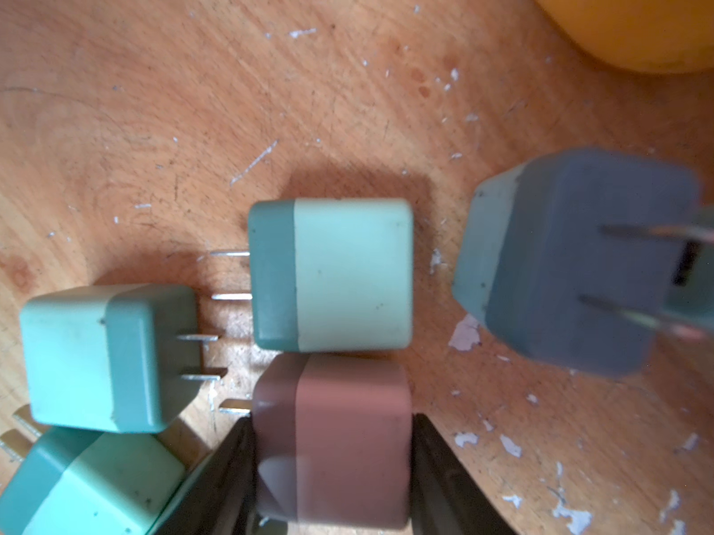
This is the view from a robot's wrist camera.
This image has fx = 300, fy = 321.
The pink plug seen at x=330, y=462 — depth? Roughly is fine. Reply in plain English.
0.08 m.
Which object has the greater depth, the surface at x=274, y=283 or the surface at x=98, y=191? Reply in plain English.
My answer is the surface at x=98, y=191.
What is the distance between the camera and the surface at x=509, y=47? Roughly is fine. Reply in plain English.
The depth is 0.10 m.
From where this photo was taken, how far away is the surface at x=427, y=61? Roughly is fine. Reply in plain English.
Approximately 0.10 m.
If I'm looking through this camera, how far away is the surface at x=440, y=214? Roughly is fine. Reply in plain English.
The depth is 0.11 m.
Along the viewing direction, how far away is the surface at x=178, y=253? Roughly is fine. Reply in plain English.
It's 0.11 m away.
